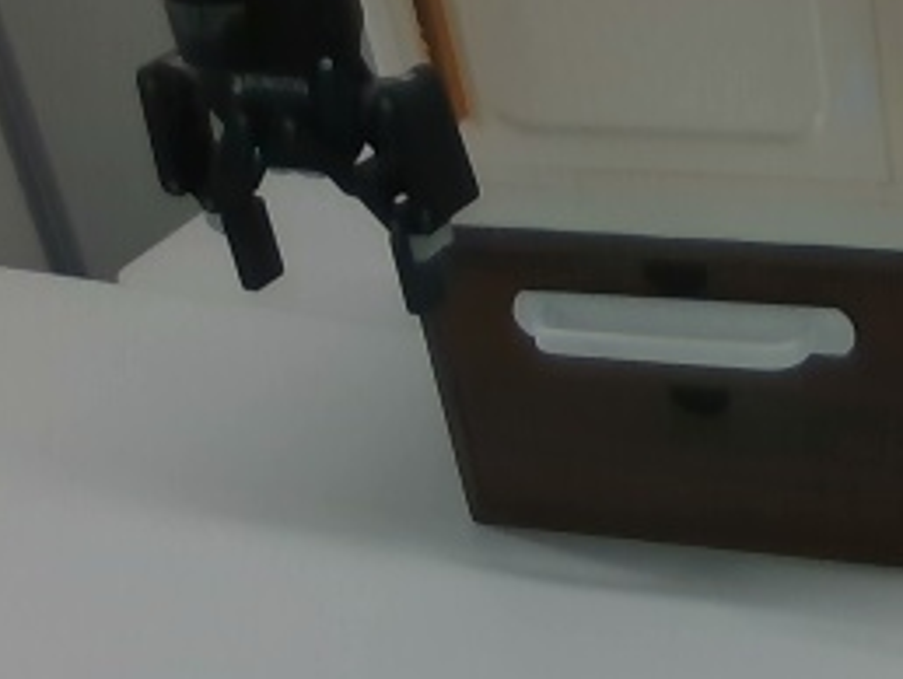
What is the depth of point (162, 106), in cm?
89.8
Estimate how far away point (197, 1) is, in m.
0.82
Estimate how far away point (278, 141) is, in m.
0.88
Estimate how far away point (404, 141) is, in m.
0.84
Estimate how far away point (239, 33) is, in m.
0.82
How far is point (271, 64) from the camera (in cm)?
83.0
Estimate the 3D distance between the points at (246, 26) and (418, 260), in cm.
11.8
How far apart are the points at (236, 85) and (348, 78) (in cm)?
5.5
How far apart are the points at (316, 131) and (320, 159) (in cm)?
1.2
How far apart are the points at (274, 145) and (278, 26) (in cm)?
6.8
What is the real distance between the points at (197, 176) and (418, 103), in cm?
13.5
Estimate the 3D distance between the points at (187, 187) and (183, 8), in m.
0.11
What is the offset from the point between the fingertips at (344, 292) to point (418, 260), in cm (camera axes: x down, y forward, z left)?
-0.9, -4.2, -3.9
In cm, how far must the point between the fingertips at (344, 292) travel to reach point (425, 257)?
6.2
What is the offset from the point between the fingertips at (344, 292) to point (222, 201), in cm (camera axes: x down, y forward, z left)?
-3.8, -1.1, 5.0
